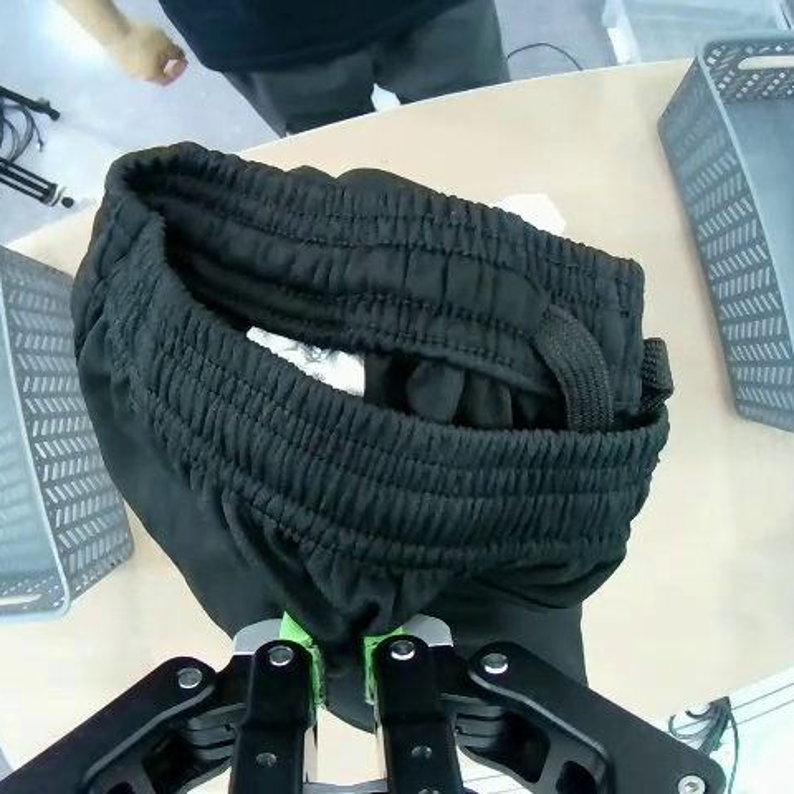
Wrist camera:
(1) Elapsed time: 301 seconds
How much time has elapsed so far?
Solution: 301 seconds have elapsed.
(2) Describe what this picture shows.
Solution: A robotic gripper with green-lined jaws holds a dark garment with an elastic waistband above a light surface, with a plastic basket on either side and a person standing across from it.
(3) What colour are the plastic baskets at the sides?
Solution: Bluish grey
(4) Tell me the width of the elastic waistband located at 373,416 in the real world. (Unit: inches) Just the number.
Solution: 2.8
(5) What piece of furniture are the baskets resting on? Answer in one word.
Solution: Table
